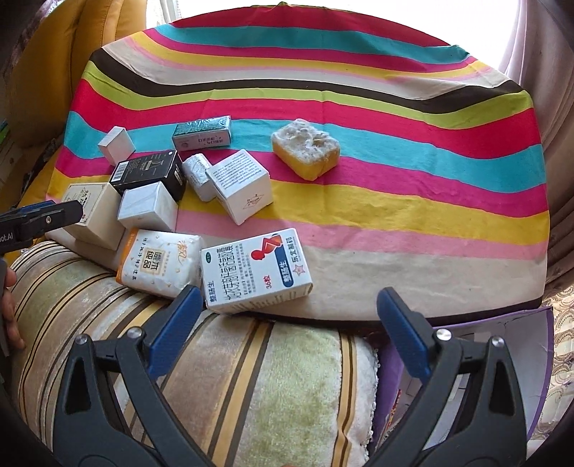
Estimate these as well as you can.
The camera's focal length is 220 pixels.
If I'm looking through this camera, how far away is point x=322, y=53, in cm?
40.3cm
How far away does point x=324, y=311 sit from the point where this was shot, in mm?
156mm
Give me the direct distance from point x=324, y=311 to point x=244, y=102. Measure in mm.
306mm
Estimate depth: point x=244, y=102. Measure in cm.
29.9cm
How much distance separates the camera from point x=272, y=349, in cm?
12.4cm
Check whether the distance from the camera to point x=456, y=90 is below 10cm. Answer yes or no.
no
